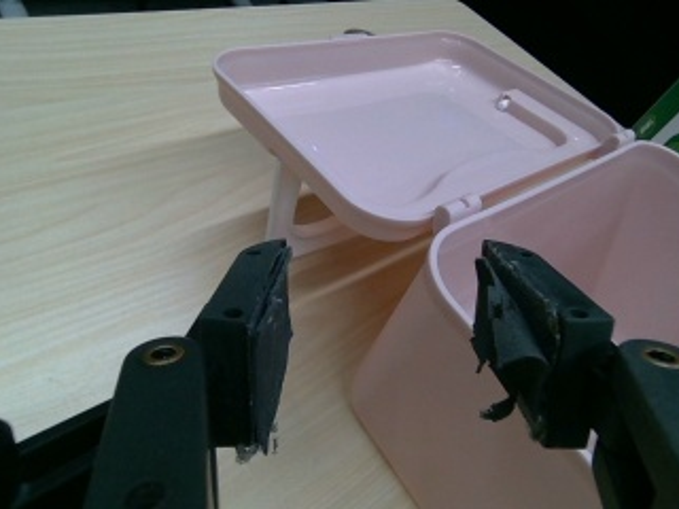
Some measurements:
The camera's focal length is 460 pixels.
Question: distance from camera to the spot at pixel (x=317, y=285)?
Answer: roughly 30 cm

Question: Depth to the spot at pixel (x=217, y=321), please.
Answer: roughly 7 cm

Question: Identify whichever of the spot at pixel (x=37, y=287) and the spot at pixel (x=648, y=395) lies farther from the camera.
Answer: the spot at pixel (x=37, y=287)

